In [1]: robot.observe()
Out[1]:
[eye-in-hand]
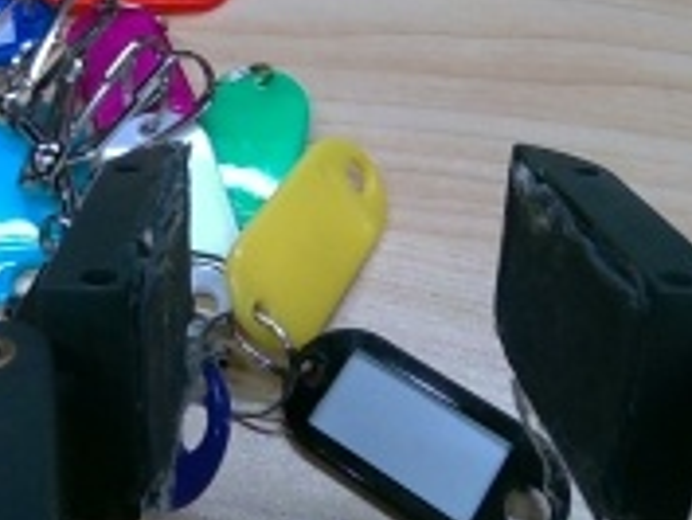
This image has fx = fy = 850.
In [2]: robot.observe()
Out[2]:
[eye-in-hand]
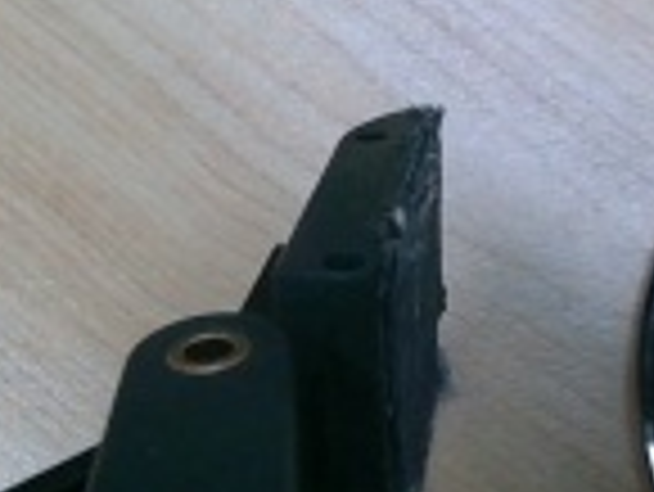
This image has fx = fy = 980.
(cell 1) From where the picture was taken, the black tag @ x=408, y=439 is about 5.4 in away.
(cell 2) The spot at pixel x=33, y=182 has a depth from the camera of 5.0 in.
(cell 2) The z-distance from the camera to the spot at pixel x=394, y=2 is 5.2 in.
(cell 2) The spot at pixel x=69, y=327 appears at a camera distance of 4.8 in.
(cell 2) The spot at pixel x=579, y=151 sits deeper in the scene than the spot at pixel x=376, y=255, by 1.9 in.
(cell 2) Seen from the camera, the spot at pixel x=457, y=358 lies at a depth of 4.5 in.
